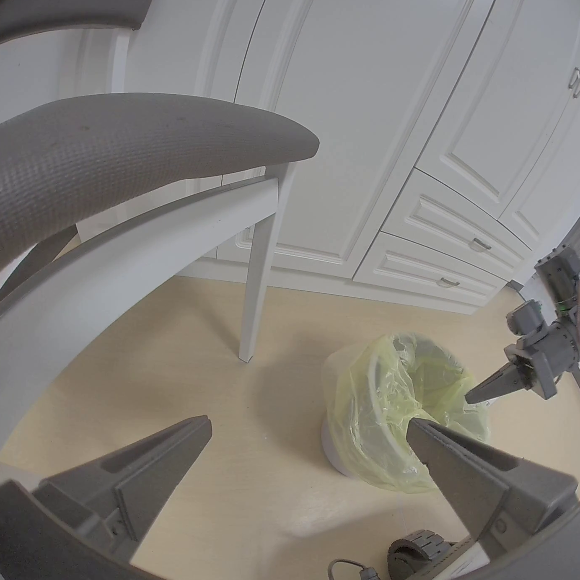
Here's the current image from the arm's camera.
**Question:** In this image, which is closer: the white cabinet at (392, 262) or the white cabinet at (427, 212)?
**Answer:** white cabinet at (427, 212)

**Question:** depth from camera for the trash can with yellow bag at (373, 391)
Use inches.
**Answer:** 10

